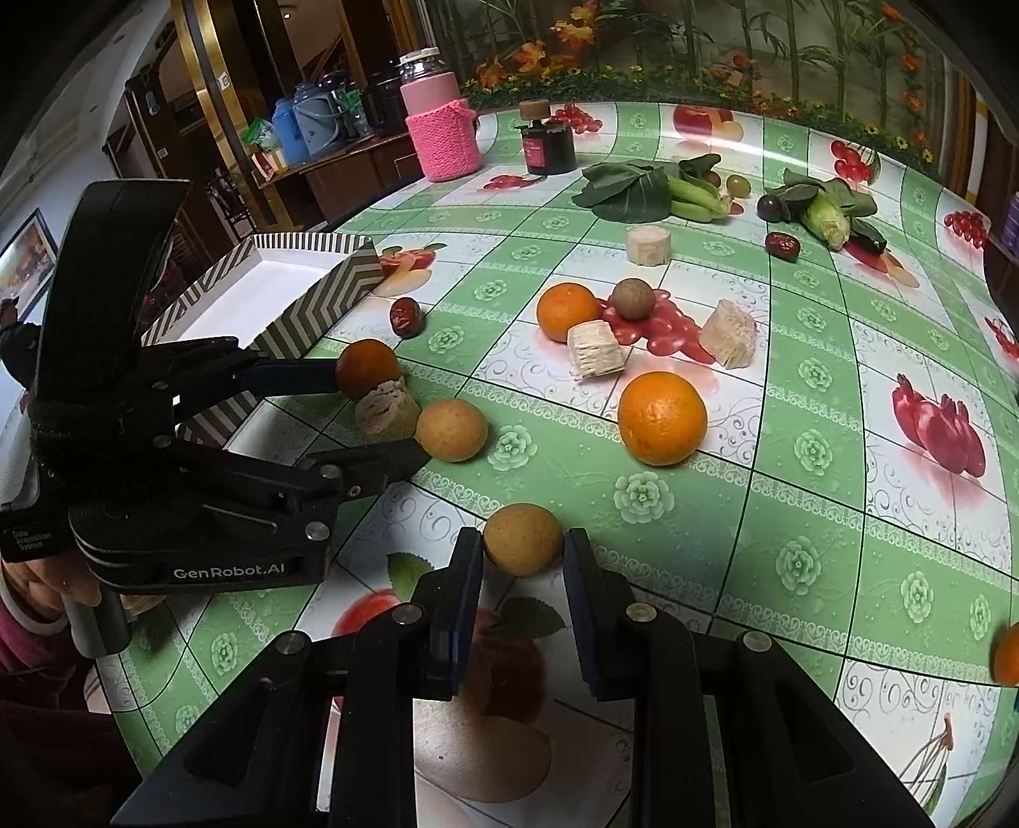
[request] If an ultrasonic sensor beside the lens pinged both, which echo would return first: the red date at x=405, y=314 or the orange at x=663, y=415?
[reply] The orange
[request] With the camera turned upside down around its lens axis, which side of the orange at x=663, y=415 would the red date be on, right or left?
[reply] Right
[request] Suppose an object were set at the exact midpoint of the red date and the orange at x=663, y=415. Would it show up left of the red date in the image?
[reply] No
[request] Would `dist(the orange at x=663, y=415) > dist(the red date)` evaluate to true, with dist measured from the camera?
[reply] No
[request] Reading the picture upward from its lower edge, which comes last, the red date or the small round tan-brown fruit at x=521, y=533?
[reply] The red date
